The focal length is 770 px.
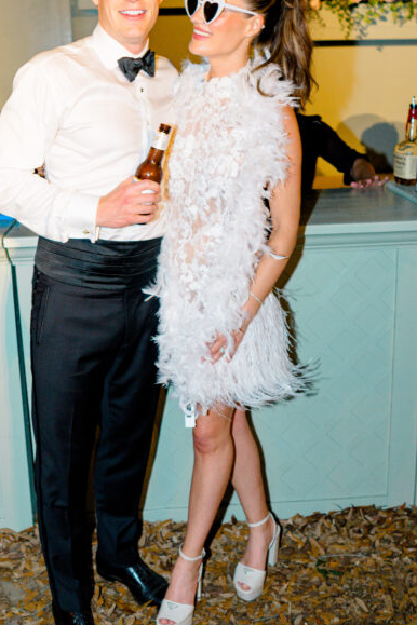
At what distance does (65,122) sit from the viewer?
1.67 metres

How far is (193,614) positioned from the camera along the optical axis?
210 cm

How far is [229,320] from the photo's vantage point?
5.82 feet

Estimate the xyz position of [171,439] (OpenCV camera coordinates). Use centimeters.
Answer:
(-11, 38, 236)

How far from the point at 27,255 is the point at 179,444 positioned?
0.74 m

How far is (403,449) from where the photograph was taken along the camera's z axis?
8.09 feet

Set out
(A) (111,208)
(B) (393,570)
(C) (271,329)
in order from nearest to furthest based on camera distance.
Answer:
(A) (111,208) → (C) (271,329) → (B) (393,570)

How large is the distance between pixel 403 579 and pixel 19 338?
1.29 metres

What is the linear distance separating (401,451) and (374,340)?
39 centimetres

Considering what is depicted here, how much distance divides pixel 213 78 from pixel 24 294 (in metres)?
0.85

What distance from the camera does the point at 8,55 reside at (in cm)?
422

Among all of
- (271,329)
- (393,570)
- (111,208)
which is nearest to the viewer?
(111,208)

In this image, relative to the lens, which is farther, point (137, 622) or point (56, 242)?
point (137, 622)

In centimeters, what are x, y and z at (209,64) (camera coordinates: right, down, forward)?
(0, -58, 176)

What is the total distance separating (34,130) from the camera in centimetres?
165

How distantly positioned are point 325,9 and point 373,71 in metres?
0.50

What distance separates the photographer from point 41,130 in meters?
1.66

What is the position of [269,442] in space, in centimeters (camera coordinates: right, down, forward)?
(19, 39, 240)

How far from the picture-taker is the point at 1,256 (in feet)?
6.99

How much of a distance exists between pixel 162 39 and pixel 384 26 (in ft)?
4.08

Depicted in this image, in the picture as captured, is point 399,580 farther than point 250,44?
Yes

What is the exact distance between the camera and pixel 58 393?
1.81 m
